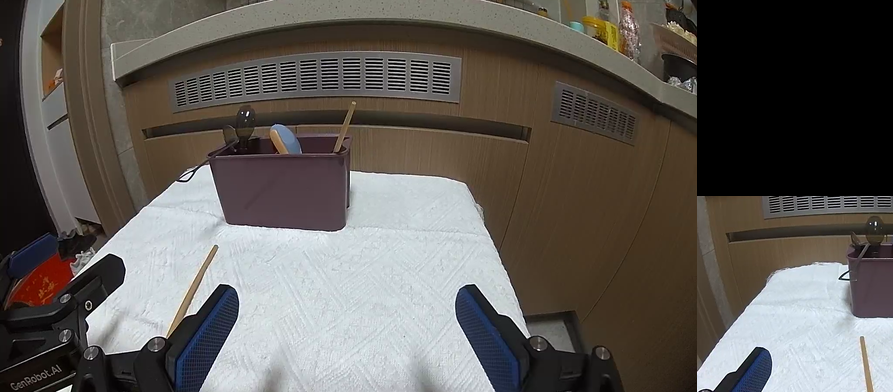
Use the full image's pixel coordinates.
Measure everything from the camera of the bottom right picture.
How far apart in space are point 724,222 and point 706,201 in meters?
0.10

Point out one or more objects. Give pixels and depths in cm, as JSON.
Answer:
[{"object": "white cloth", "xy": [805, 328], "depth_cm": 34.9}]

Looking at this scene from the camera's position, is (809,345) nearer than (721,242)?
Yes

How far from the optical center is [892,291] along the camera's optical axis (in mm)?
306

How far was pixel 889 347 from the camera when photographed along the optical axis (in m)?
0.27

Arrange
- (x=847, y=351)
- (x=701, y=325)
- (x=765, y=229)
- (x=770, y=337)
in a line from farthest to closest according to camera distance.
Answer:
(x=701, y=325) → (x=765, y=229) → (x=770, y=337) → (x=847, y=351)

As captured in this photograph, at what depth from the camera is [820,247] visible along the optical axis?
0.52 metres

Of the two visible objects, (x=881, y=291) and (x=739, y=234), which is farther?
(x=739, y=234)

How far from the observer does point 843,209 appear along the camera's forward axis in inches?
17.76

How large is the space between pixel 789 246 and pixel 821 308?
22.3 centimetres

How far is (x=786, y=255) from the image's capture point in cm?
56.4

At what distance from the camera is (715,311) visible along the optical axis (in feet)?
2.14

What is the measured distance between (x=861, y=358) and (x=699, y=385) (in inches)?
9.33

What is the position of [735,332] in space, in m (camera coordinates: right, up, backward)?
(-0.110, -0.067, -0.375)

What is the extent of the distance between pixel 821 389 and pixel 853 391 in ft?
0.12

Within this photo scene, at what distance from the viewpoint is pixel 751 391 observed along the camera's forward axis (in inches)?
3.75

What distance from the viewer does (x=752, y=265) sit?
24.30 inches

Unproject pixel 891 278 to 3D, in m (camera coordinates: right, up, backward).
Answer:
(0.142, 0.023, -0.297)
